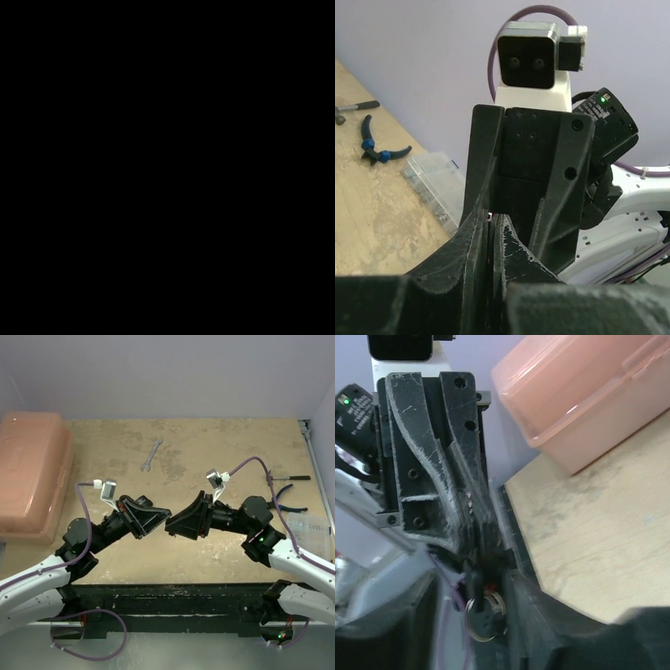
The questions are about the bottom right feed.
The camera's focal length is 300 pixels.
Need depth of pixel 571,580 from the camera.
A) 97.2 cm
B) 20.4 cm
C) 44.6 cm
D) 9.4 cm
C
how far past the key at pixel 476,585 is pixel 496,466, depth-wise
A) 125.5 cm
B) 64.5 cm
B
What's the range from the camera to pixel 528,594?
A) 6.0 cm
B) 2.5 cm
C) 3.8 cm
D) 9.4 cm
D
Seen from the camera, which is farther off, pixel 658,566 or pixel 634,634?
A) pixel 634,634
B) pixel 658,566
B
